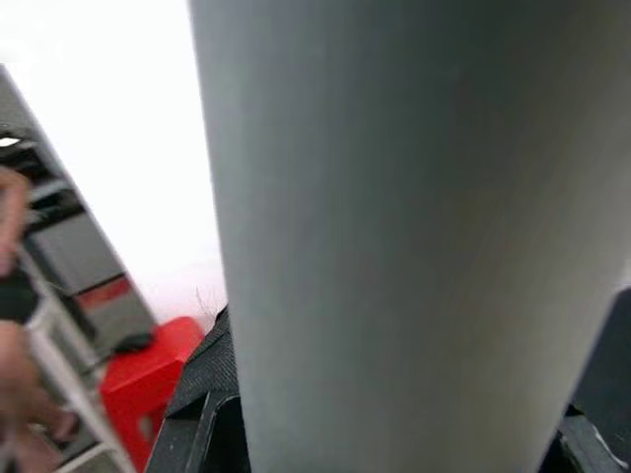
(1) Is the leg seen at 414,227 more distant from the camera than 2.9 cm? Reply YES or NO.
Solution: YES
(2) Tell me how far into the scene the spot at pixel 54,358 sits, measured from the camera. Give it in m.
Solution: 0.96 m
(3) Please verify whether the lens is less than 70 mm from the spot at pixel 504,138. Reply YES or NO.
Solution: YES
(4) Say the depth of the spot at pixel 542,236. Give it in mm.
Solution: 42 mm
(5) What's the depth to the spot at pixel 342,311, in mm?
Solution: 47 mm
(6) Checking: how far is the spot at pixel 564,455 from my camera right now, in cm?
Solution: 6 cm
